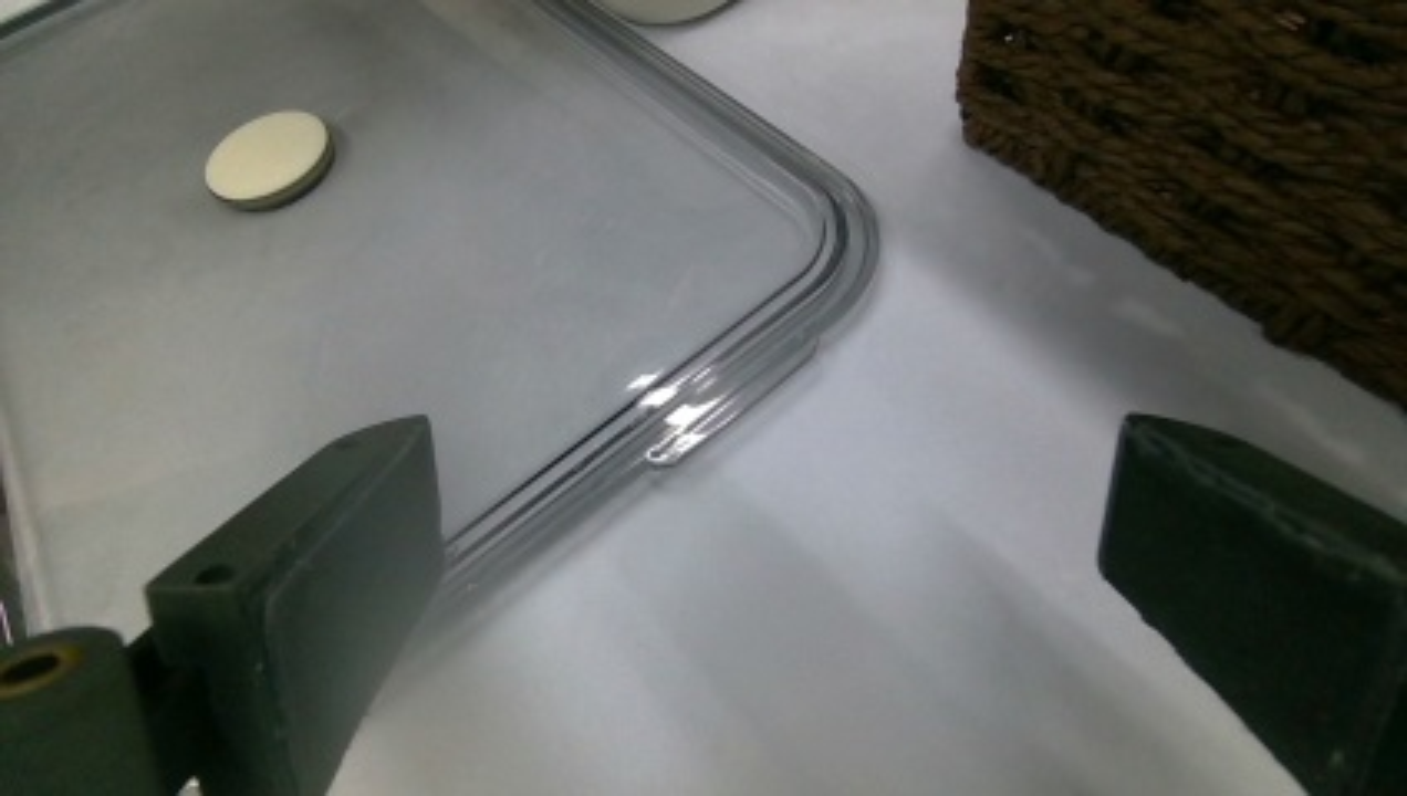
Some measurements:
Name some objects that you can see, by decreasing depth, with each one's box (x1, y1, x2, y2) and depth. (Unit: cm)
white round disc: [206, 109, 332, 209]; 19.9 cm
clear plastic tray: [0, 0, 876, 633]; 17.5 cm
brown wicker basket: [959, 0, 1407, 405]; 11.9 cm

